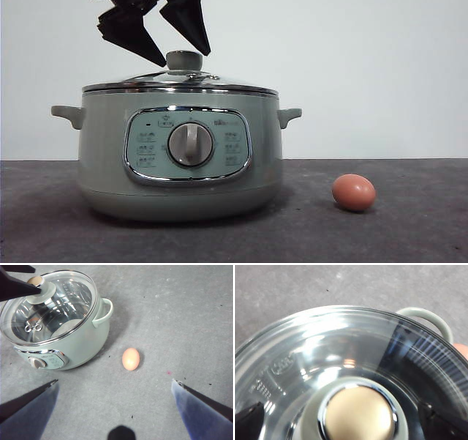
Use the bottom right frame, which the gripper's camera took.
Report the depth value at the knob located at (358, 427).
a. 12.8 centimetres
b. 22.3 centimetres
a
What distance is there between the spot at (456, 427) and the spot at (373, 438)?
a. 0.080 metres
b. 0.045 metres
b
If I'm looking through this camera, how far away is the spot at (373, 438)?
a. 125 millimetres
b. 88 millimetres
a
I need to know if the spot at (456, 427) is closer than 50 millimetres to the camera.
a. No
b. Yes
a
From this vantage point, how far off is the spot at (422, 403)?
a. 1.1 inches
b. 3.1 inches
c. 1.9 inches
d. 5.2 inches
d
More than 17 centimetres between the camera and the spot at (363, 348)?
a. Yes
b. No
a
